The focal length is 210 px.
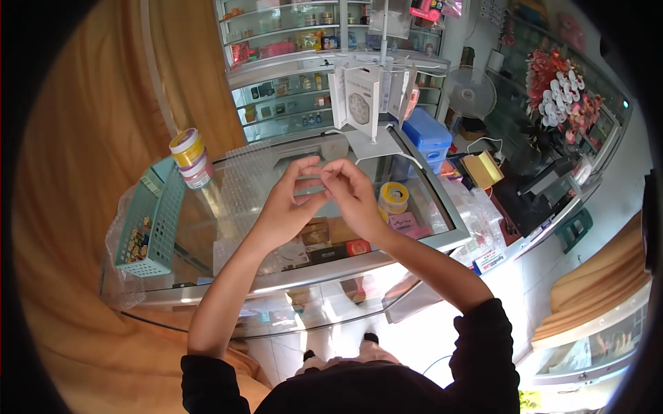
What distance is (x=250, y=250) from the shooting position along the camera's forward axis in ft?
0.759

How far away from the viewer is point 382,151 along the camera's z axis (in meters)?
0.433

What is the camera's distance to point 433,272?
0.270 metres

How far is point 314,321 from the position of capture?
119.7 cm

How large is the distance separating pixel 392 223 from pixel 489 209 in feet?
1.258

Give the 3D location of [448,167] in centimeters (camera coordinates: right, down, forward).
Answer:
(41.4, -20.7, 68.5)

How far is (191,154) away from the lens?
1.231 ft

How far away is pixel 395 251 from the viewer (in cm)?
27.4

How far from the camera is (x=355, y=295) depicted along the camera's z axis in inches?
47.08

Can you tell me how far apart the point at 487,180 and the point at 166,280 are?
4.177 feet

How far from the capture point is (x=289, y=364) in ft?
3.612

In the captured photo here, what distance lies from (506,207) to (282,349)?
4.711 ft

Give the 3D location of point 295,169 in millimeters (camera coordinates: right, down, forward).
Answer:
(-53, -70, 267)

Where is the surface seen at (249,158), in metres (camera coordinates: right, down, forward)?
(-0.219, -0.167, 0.487)

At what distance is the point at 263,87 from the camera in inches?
52.17

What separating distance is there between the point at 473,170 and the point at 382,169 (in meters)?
0.397

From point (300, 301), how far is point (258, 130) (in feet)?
5.339
